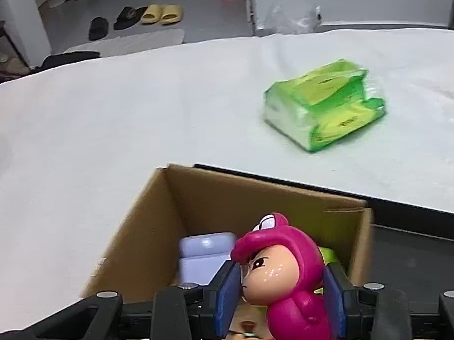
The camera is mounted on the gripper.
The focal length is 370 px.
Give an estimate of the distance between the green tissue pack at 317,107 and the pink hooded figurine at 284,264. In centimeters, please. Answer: approx 30 cm
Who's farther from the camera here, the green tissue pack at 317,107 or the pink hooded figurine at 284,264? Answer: That would be the green tissue pack.
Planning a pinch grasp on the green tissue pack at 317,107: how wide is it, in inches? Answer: I'd say 3 in.
